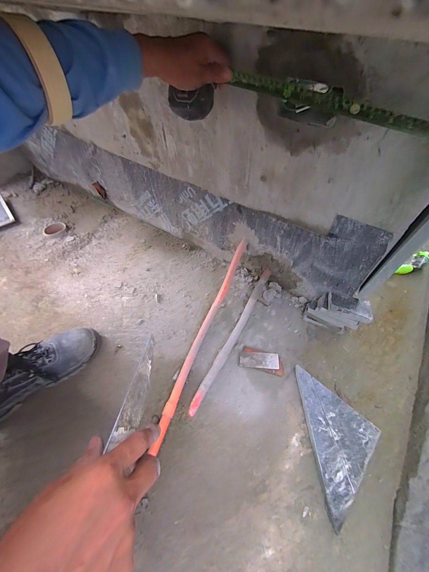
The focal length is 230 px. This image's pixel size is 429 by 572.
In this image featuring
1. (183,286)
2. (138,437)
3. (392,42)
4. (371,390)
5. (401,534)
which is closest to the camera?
(138,437)

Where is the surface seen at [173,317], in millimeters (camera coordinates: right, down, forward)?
(-121, 92, 677)

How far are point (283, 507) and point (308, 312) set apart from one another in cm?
43.2

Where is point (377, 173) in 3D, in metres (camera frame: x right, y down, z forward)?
(0.285, -0.196, 0.388)

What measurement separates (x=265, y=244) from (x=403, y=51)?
16.30 inches

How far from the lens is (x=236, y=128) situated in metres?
0.46

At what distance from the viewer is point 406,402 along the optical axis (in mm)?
552

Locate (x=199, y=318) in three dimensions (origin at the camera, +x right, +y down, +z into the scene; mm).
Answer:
(-44, 96, 672)

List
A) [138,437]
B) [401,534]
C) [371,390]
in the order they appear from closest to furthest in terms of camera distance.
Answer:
1. [138,437]
2. [401,534]
3. [371,390]

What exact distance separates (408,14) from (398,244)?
335 mm

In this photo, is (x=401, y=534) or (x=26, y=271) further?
(x=26, y=271)

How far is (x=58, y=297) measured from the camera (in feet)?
2.37

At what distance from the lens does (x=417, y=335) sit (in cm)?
65.9

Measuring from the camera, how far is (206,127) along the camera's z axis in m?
0.50

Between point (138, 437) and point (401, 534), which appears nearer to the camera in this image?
point (138, 437)

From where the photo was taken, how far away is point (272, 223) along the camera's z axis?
0.58 meters

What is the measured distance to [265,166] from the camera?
0.49m

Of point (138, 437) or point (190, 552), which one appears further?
point (190, 552)

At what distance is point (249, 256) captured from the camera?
71.5cm

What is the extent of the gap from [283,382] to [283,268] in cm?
30.8

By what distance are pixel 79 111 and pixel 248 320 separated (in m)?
0.57

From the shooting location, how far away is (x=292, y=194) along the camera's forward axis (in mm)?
503

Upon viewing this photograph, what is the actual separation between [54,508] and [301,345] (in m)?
0.59
